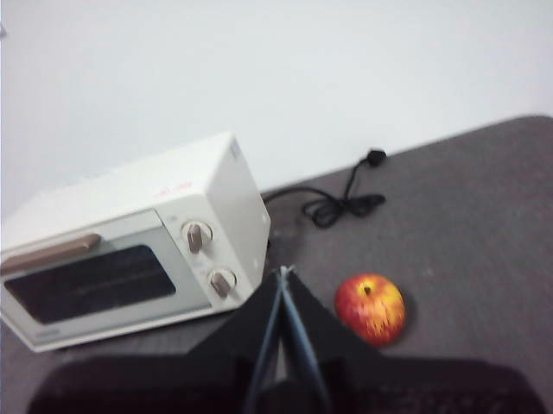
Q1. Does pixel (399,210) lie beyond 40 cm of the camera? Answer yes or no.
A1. Yes

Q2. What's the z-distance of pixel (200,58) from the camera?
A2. 74.3 cm

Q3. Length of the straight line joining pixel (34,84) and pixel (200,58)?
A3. 33.7 cm

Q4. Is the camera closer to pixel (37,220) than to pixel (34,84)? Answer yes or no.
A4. Yes

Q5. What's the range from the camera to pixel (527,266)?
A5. 45.6 cm

